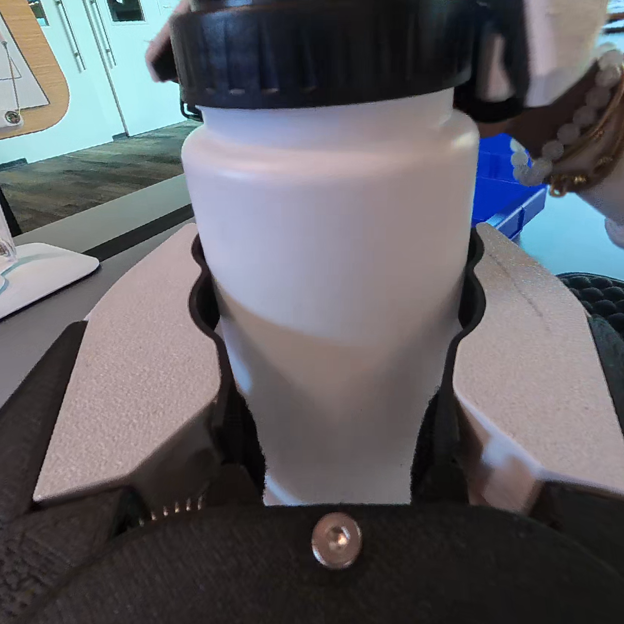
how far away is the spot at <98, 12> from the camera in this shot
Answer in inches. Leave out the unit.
163.3
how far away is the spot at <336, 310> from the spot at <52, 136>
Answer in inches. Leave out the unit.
205.5
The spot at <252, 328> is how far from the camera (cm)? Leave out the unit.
9.9
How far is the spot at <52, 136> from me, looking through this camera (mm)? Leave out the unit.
4214
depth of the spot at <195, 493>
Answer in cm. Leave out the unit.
7.7
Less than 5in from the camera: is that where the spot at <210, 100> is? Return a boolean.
true
